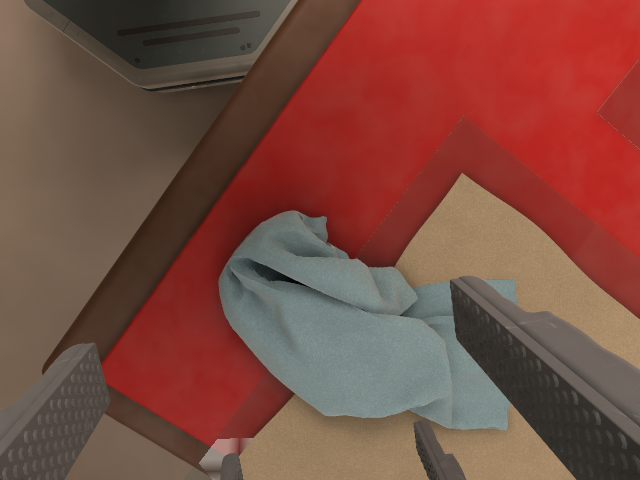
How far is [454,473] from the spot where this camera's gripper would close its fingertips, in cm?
20.3

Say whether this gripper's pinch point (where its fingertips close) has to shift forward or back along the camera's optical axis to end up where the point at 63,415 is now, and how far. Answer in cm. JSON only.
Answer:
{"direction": "back", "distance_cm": 4.1}

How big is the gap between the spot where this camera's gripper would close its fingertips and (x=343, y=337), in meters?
0.36

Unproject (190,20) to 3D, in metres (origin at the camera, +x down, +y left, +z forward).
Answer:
(-0.381, 0.225, 0.969)

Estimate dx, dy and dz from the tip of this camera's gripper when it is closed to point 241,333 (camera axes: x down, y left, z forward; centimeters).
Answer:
(5.9, 6.6, 36.9)

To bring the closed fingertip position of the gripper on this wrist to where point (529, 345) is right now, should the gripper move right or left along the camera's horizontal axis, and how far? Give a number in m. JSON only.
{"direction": "right", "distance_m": 0.068}

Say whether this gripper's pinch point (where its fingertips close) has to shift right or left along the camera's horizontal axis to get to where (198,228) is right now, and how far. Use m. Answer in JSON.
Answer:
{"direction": "left", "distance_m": 0.111}

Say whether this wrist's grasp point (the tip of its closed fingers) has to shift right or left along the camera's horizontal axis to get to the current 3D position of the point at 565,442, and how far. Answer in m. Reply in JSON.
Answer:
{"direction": "right", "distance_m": 0.070}

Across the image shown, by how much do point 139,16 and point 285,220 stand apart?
24.74 inches

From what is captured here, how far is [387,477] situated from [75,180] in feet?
3.20

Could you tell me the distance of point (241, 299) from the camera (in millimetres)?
560

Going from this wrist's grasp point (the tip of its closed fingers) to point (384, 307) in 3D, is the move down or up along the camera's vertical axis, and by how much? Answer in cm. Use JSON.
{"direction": "down", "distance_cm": 3.0}

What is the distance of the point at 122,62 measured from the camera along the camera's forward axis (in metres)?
0.98

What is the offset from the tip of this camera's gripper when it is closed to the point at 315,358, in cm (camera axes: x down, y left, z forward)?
(8.0, -1.0, 34.7)

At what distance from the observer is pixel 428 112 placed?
0.57 m

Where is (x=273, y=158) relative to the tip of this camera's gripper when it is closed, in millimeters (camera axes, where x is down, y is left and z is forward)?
(-119, 33, 362)

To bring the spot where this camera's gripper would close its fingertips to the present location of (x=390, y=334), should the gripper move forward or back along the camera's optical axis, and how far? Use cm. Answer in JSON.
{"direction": "forward", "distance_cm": 34.5}

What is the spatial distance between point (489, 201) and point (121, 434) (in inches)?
46.57

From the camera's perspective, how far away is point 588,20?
56.0 centimetres

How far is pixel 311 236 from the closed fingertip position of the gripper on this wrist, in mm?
329
